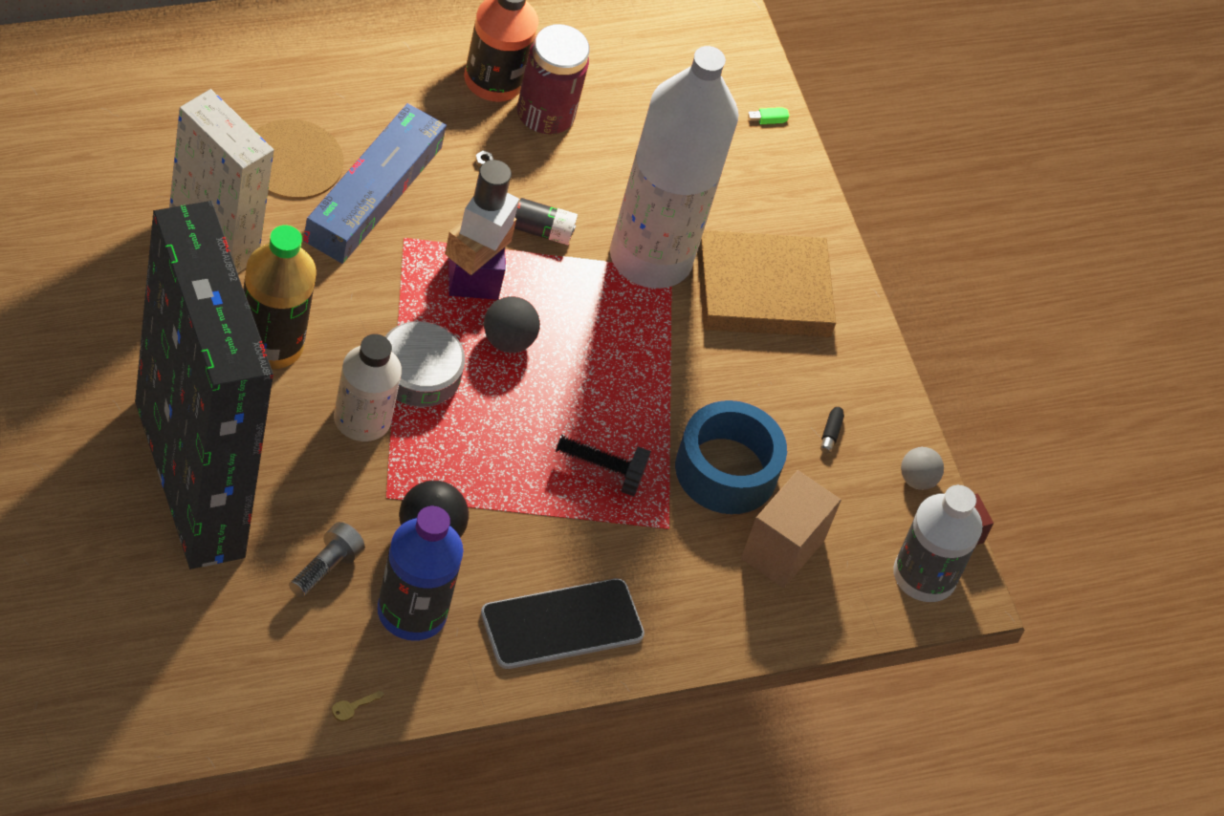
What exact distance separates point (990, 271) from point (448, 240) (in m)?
1.500

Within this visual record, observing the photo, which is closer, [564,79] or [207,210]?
[207,210]

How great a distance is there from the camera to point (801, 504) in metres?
3.234

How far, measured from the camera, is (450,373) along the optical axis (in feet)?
10.829

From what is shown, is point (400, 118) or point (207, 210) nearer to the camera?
point (207, 210)

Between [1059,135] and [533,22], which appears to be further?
[1059,135]

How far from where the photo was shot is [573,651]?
317.6 cm

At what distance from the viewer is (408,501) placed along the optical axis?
3186 millimetres

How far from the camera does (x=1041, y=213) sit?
15.595 feet

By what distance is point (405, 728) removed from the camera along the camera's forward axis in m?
3.107

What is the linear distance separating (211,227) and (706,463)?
22.16 inches

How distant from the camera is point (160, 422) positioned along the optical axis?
3165 mm

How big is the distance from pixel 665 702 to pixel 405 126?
0.685 metres

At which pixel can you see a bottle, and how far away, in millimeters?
(675,174), 3299 millimeters

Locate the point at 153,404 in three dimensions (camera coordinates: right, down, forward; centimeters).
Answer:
(-43.3, -0.3, 317.9)

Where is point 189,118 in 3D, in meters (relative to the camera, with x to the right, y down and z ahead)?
(-0.407, -0.280, 3.247)

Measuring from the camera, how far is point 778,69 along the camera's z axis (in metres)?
3.651

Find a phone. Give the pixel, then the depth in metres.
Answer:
(561, 623), 3.191 metres

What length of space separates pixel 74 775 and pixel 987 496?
1.749 m
